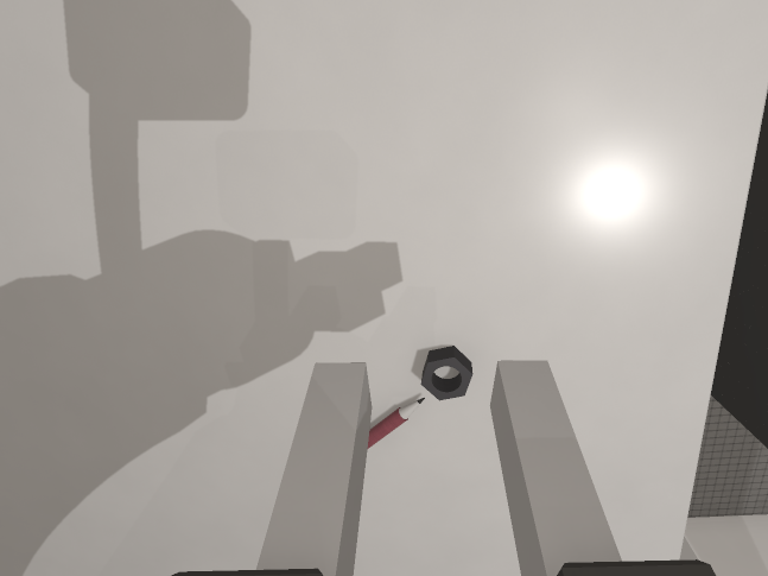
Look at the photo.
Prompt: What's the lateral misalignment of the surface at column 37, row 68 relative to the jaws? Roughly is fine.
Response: 7 inches to the left to line up with the surface at column 37, row 68.

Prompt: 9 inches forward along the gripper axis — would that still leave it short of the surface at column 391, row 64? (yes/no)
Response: no

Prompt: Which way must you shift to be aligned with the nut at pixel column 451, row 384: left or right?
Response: It's right for the nut at pixel column 451, row 384.

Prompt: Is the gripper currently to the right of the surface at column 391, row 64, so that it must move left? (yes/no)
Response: yes

